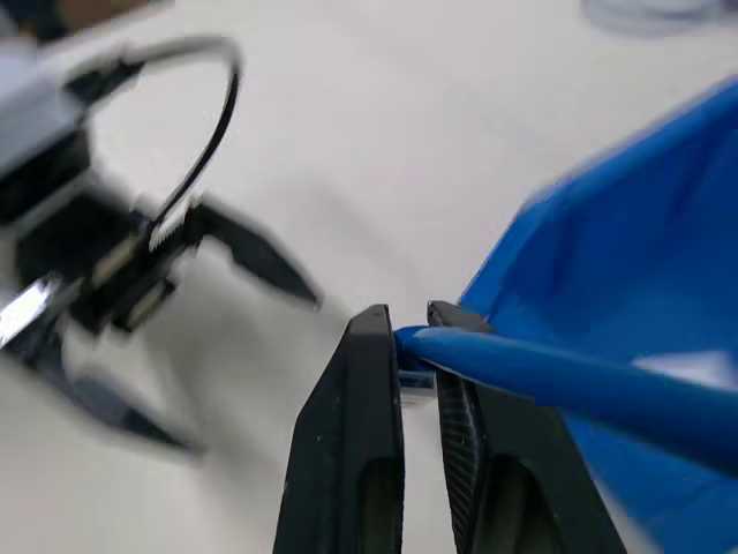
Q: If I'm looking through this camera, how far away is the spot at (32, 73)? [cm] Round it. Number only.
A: 14
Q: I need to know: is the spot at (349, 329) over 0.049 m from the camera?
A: yep
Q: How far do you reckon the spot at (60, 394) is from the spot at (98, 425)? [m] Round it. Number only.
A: 0.02
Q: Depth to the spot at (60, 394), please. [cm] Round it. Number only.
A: 16
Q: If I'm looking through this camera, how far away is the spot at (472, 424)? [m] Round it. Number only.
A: 0.06
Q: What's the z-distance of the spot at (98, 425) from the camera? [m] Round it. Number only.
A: 0.16
